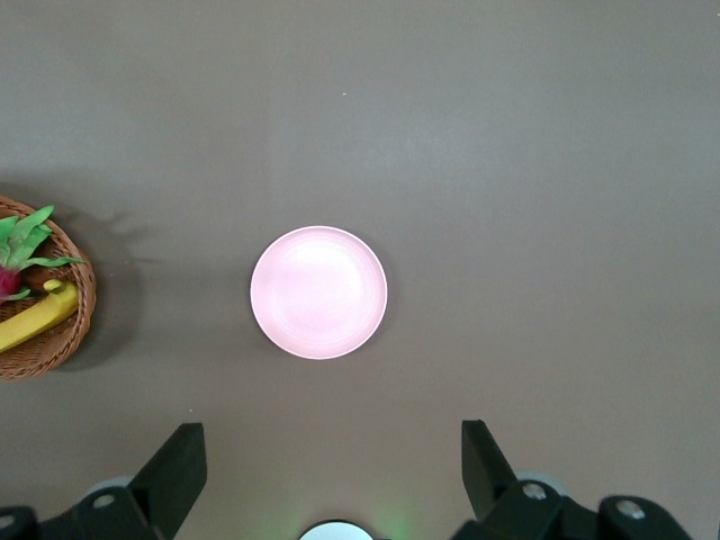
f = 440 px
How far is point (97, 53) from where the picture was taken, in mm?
I'd say 588 millimetres.
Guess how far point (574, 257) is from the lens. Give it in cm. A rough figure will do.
Its depth is about 67 centimetres.
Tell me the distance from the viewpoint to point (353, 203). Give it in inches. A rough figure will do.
Depth: 25 inches.
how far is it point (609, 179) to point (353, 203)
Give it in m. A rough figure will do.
About 0.39 metres, straight-line.
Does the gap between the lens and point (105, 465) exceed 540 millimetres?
yes
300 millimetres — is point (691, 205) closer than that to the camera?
no
